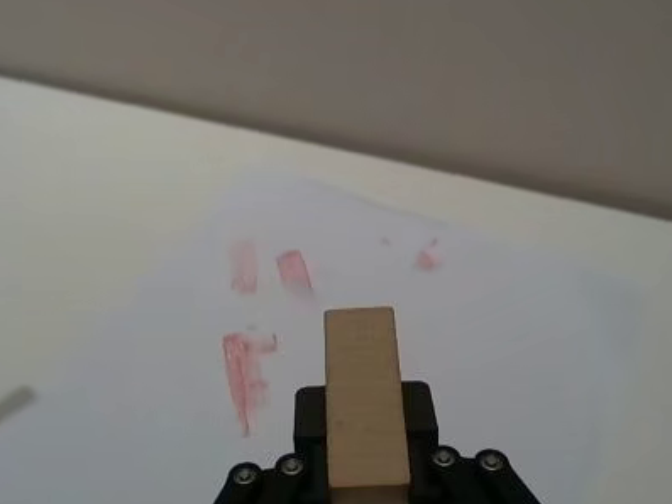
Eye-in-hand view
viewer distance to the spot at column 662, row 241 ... 0.326 metres.
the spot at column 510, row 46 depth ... 0.317 metres.
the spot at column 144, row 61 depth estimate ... 0.407 metres.
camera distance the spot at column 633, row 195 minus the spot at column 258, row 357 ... 0.051 metres.
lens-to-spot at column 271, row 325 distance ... 0.305 metres.
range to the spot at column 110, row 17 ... 0.393 metres.
